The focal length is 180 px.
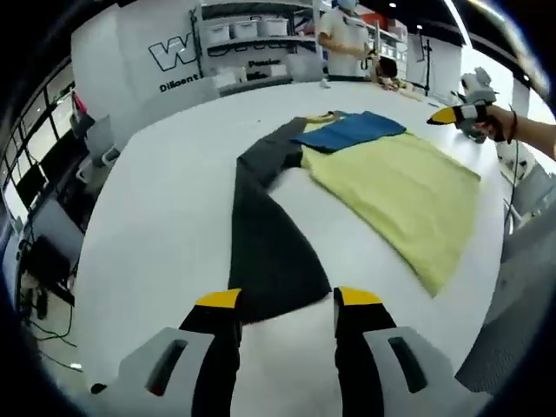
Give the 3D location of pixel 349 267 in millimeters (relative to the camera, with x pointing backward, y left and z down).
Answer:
(-160, -64, 56)

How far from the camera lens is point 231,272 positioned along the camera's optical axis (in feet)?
0.535

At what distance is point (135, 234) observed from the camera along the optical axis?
204mm

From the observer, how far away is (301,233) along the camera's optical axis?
18.7 centimetres

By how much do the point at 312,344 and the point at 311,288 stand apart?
4.9cm

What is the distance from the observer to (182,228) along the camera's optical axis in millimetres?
208

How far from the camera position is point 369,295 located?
80mm

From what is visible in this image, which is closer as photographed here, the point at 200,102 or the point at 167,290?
the point at 167,290

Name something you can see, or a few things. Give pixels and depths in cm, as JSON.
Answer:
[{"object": "white table", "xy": [165, 200], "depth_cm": 25.0}, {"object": "dark grey sleeve", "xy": [264, 248], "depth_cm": 17.7}]

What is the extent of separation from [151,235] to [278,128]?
33.6cm

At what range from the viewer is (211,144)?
0.373 meters

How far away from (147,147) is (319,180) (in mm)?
554

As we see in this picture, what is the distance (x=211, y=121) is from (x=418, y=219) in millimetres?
589

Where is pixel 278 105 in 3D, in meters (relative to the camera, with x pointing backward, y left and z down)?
(-0.557, 0.012, -0.348)

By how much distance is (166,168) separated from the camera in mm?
323

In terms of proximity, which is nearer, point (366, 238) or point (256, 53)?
point (366, 238)

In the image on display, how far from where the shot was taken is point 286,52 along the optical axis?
216.0 centimetres
